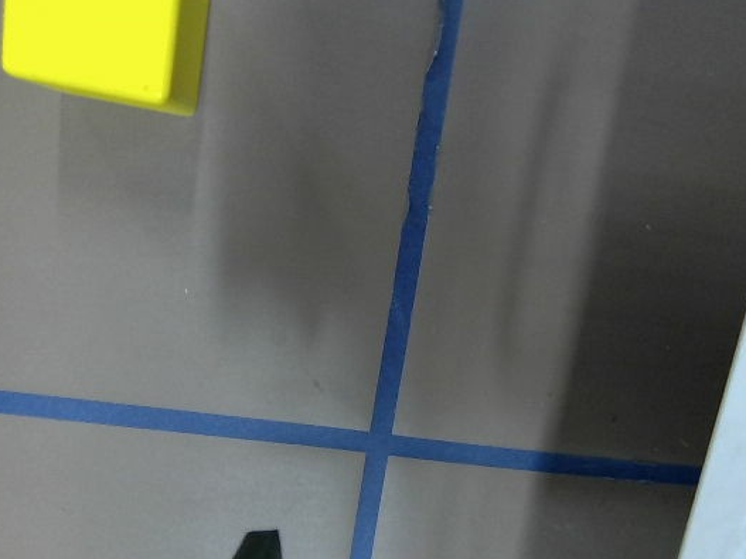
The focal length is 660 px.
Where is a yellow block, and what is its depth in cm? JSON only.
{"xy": [129, 50], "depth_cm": 19.9}
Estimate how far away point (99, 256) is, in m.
0.265
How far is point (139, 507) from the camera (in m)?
0.292
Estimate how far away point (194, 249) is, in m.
0.270
